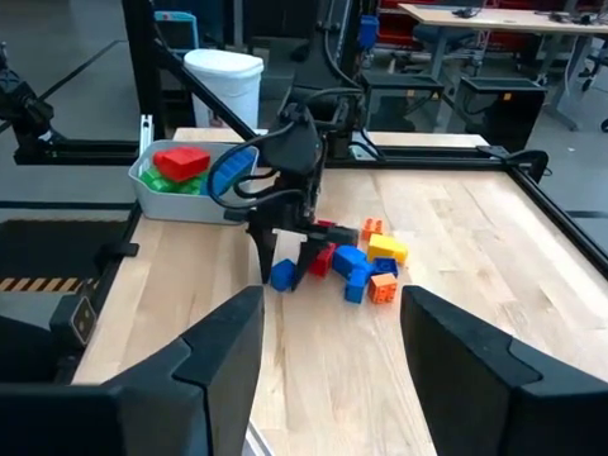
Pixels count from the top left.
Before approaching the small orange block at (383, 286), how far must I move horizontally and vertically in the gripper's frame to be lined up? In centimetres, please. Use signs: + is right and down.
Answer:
10.7, 20.5
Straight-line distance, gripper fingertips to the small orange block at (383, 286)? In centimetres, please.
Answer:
44.7
